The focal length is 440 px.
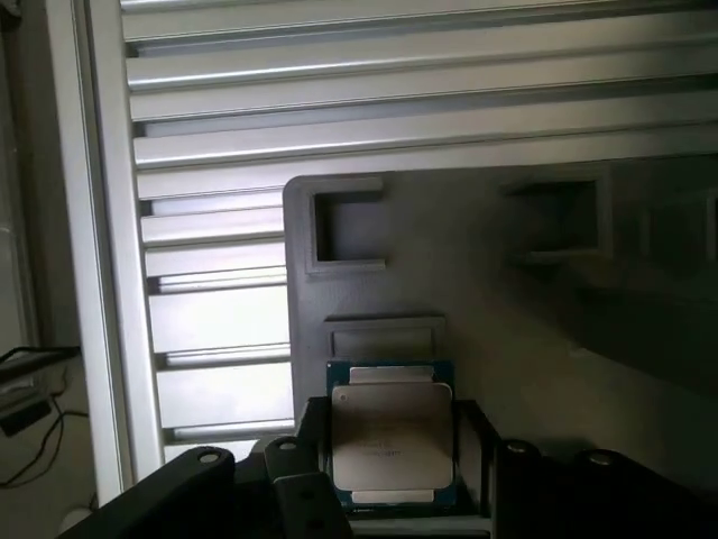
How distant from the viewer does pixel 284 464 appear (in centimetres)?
9.7

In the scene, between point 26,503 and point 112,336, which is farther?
point 26,503

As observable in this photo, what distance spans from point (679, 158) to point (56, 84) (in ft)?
1.01

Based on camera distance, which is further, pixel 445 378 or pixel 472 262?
pixel 472 262

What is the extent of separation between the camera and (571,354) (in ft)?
0.70

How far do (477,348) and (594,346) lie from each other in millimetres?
53

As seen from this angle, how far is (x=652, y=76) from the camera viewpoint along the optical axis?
21.4 cm

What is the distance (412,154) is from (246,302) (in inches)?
4.35

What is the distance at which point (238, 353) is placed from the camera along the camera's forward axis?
22.4 cm

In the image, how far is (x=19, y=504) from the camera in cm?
105.9

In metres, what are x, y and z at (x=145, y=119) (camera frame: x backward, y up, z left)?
(-0.219, 0.078, 0.107)

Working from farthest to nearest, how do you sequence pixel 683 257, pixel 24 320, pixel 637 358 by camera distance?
pixel 24 320, pixel 683 257, pixel 637 358

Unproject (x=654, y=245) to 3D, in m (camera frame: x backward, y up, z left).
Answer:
(-0.207, 0.014, -0.140)

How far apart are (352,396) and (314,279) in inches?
3.26

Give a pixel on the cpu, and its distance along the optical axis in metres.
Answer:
(392, 437), 0.138 metres

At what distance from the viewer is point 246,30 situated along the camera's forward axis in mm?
216

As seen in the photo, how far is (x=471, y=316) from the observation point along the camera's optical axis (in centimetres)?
21.4

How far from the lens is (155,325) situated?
223 millimetres
